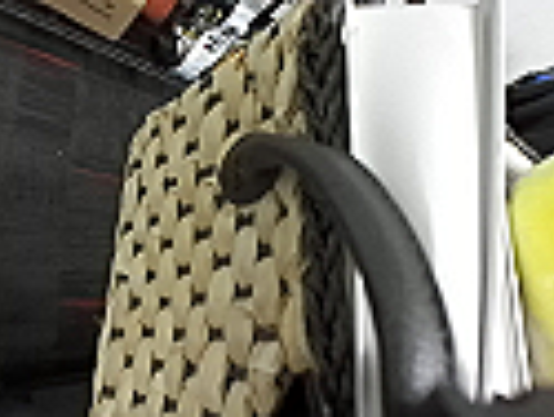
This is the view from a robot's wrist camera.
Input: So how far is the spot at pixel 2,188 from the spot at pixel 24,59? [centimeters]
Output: roughly 33.3 centimeters
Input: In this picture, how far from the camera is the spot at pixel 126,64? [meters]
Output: roughly 1.174 meters
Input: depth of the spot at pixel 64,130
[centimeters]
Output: roughly 98.8 centimeters
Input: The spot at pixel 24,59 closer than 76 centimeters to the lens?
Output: no
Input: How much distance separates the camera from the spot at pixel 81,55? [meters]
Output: roughly 1.090 meters
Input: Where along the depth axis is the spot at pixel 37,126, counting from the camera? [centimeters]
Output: roughly 94.8 centimeters
